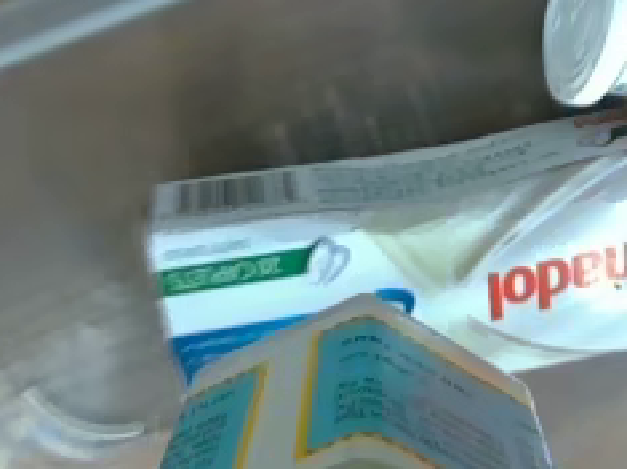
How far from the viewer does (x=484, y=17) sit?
0.637 feet

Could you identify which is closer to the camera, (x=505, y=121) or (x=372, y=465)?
(x=372, y=465)

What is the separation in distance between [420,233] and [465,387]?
9.0 cm

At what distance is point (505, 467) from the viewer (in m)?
0.080

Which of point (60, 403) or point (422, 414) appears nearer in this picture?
point (422, 414)

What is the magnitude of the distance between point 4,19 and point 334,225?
85 mm

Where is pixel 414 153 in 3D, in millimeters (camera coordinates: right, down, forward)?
(24, -19, 200)

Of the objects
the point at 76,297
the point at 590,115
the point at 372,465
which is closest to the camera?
the point at 372,465

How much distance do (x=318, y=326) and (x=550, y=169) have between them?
0.096 meters

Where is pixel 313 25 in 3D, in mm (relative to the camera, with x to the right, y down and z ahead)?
(0, -47, 193)

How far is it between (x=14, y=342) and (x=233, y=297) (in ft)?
0.239

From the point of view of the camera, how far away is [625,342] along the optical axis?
7.53 inches

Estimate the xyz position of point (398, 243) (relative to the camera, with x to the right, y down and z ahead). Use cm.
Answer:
(1.8, 0.2, 17.8)

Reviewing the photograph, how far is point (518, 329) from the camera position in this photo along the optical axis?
0.187 meters

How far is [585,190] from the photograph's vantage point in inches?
6.91

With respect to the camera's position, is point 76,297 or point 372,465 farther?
point 76,297

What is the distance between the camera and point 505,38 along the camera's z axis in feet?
0.644

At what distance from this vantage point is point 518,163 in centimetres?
18.1

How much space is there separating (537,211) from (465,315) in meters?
0.027

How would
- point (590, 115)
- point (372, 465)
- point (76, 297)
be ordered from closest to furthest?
point (372, 465) < point (590, 115) < point (76, 297)

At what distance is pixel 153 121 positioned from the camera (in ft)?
0.660

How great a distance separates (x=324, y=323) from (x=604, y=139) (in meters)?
0.108

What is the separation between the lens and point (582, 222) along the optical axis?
6.99 inches
